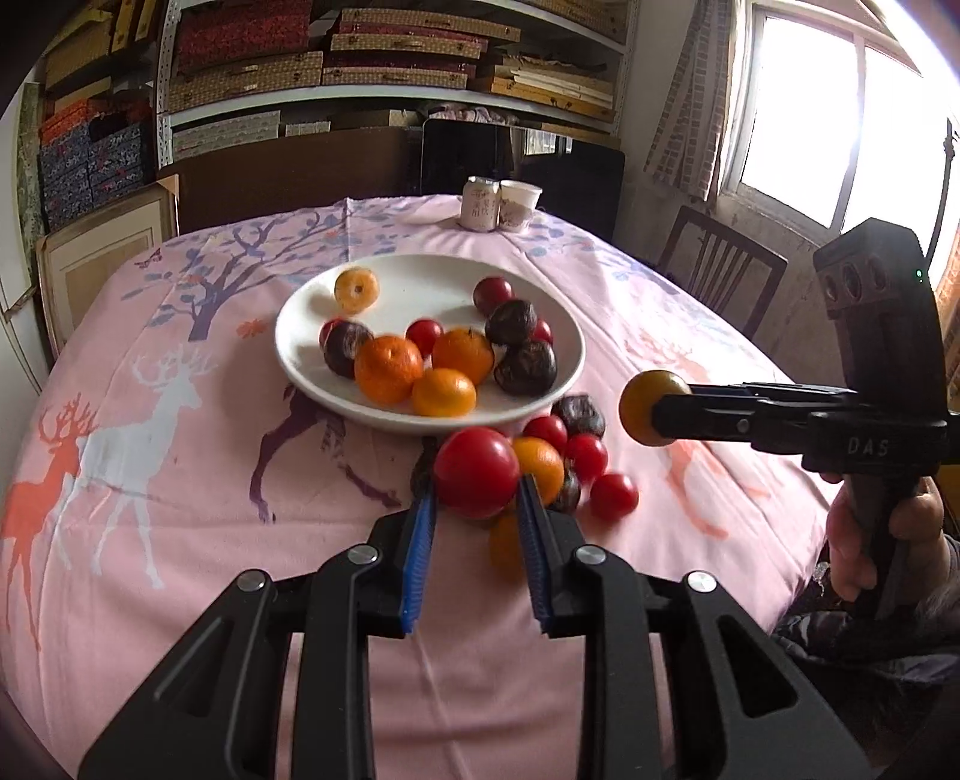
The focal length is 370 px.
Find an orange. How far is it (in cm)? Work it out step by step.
Pixel: (388, 364)
Edges: (369, 398), (404, 339)
Size in the image = √((404 − 369)² + (398 − 339)²) = 69 px
Actual size ≈ 4.5 cm
Distance = focal length × actual size ÷ size in the image = 370 × 4.5 ÷ 69 = 24.1 cm
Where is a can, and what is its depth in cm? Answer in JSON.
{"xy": [481, 193], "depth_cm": 54.7}
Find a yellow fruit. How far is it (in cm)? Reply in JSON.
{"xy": [638, 399], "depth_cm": 15.0}
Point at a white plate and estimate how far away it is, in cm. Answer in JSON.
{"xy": [418, 285], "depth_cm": 38.3}
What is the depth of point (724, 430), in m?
0.12
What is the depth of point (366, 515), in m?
0.20
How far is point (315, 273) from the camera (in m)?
0.41
